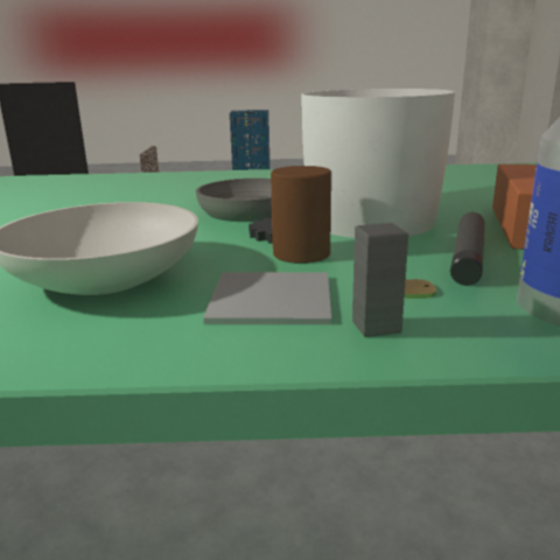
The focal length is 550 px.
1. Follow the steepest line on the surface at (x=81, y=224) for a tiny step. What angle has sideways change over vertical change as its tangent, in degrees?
32°
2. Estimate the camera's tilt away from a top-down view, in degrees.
68°
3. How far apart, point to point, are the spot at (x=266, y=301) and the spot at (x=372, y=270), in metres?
0.073 m
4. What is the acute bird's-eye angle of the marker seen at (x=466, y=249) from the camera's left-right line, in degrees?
70°
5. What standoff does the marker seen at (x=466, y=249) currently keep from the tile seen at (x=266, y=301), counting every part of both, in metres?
0.075 m
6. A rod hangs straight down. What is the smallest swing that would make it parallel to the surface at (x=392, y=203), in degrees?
5°
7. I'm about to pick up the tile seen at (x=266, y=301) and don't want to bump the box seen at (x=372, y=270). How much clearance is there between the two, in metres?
0.011 m
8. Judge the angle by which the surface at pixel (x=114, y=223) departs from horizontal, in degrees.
55°
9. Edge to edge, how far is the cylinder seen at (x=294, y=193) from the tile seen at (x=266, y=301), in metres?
0.026 m
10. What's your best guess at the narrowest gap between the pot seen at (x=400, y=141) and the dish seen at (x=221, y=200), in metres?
0.014 m
